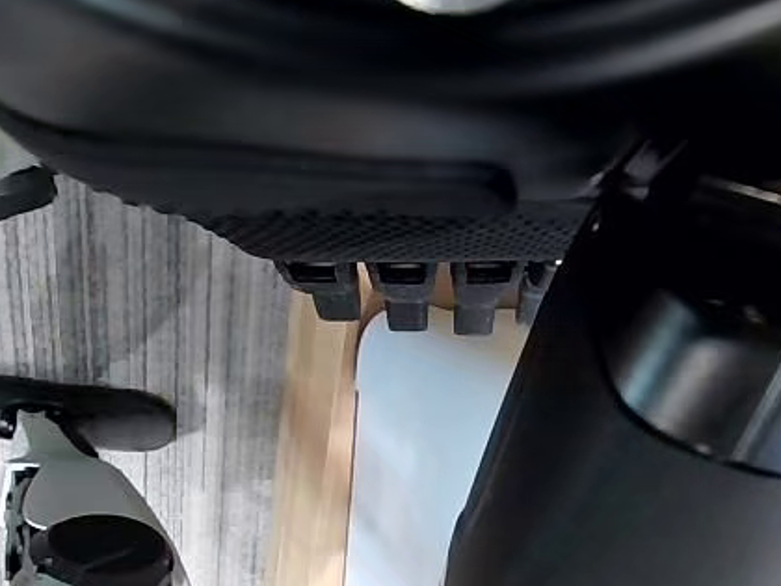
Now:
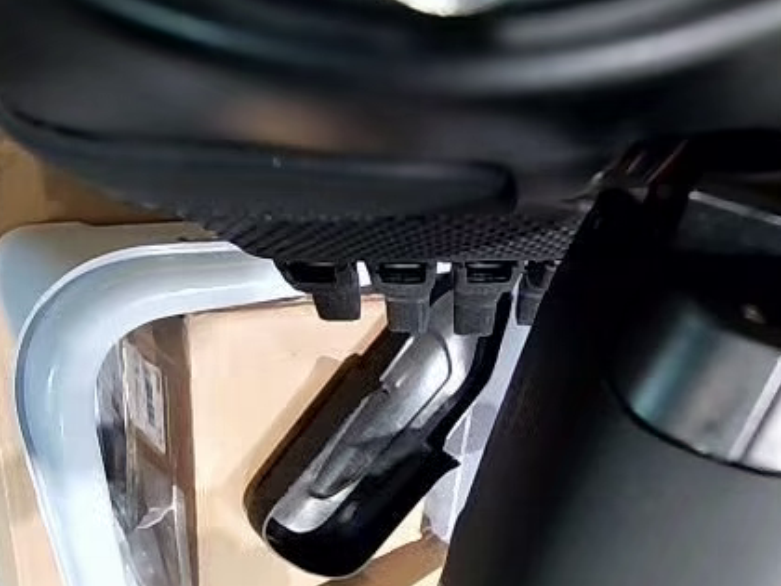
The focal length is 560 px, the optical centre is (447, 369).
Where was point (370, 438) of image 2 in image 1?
hidden
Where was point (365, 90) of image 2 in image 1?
on the gripper
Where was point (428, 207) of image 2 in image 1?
on the gripper
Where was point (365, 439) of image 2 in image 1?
hidden
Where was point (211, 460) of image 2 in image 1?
hidden
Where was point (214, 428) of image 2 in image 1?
hidden
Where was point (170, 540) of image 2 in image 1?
out of view
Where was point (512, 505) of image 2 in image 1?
on the gripper
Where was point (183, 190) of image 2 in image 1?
on the gripper
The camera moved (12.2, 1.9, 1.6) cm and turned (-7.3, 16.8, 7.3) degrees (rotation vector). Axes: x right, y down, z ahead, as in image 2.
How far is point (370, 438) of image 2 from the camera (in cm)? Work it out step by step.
In image 1: hidden, so can't triangulate
Depth: about 44.3 cm
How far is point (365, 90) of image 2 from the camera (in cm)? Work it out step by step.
In image 1: it moves with the camera, so can't triangulate
Depth: about 4.6 cm
